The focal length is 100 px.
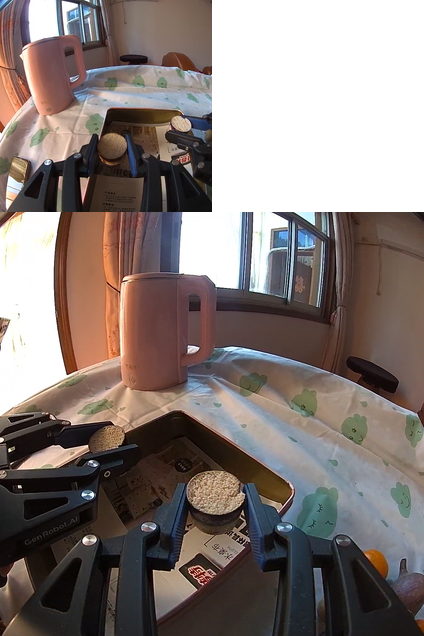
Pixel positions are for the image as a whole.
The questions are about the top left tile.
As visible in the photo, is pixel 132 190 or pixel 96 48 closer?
pixel 132 190

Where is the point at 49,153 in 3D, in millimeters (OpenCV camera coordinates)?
(-116, 94, 160)

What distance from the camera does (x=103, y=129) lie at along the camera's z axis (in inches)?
5.93

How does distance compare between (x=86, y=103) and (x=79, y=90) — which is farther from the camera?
(x=79, y=90)

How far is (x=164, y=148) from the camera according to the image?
0.471ft

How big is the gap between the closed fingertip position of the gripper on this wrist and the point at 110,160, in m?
0.04

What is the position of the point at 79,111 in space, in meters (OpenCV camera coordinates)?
(-0.070, 0.013, 0.261)

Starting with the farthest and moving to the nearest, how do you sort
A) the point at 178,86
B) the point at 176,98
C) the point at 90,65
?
the point at 90,65 > the point at 178,86 > the point at 176,98

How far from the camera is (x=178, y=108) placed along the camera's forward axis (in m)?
0.22

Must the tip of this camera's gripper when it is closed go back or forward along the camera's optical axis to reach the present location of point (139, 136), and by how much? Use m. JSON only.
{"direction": "forward", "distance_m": 0.047}

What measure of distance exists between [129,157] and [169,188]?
0.05 m

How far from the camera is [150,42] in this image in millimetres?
1830

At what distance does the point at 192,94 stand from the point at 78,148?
0.42 metres

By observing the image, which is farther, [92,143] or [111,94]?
[111,94]

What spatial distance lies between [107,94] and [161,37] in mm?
2406

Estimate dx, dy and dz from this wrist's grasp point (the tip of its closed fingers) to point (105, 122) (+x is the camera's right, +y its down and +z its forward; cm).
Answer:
(-0.8, -1.6, 3.1)

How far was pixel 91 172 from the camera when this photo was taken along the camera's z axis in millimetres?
69

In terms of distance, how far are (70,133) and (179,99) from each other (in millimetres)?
330

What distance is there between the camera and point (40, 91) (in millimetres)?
227

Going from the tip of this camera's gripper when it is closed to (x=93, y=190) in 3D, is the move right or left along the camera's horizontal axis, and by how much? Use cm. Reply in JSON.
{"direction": "left", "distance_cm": 2.7}

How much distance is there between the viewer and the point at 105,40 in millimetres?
1890

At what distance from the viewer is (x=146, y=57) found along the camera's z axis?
1766mm

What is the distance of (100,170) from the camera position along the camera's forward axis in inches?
5.14

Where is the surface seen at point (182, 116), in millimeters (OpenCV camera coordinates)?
(112, 14, 113)

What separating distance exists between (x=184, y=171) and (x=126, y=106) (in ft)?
0.72

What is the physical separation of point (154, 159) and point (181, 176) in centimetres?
2.9

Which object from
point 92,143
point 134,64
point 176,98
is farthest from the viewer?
point 134,64
